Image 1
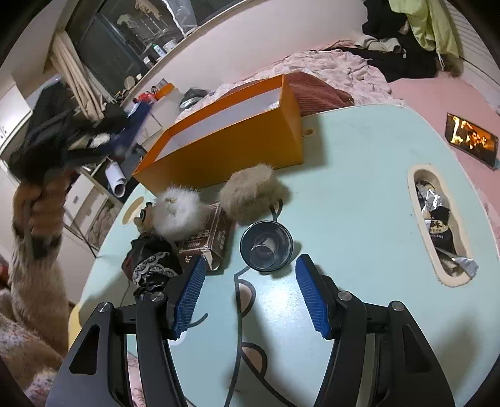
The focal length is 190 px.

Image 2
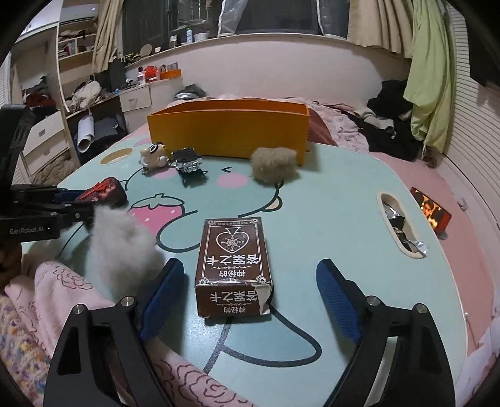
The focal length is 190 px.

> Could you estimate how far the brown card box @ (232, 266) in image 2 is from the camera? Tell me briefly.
The camera sees the brown card box @ (232, 266) in image 2 at a depth of 0.095m.
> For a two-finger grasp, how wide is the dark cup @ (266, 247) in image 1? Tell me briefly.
The span of the dark cup @ (266, 247) in image 1 from edge to edge is 0.035m.
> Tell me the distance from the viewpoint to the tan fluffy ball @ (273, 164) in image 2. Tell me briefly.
The tan fluffy ball @ (273, 164) in image 2 sits 0.189m from the camera.
